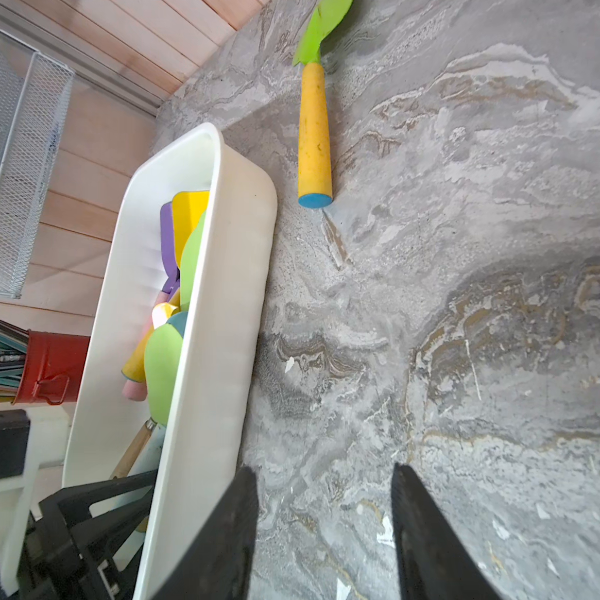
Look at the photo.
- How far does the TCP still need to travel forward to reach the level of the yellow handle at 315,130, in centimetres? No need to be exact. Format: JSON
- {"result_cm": 21}
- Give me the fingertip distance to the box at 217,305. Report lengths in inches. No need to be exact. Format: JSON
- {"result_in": 7}
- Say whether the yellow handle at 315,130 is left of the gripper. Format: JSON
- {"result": true}
